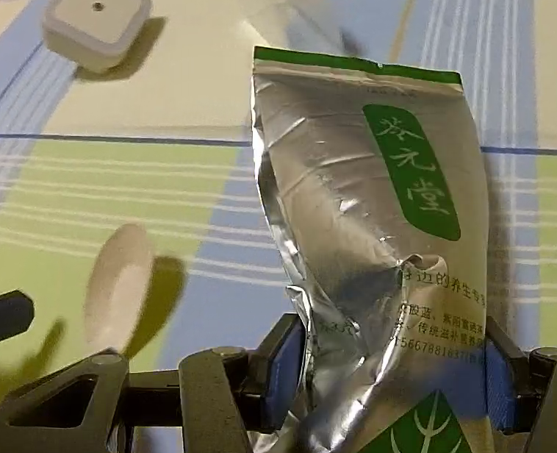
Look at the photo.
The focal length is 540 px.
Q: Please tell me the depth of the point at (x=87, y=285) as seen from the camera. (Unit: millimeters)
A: From where the picture was taken, the point at (x=87, y=285) is about 240 mm away.
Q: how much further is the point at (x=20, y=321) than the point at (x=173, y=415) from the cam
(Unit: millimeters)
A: The depth of the point at (x=20, y=321) exceeds that of the point at (x=173, y=415) by 122 mm.
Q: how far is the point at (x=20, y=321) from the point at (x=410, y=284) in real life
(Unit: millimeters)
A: The straight-line distance between the point at (x=410, y=284) and the point at (x=20, y=321) is 174 mm.
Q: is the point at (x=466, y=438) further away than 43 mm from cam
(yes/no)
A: Yes.
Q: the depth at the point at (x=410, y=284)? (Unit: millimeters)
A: The depth of the point at (x=410, y=284) is 113 mm.
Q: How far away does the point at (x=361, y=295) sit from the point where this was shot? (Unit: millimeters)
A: From the lens, the point at (x=361, y=295) is about 121 mm away.
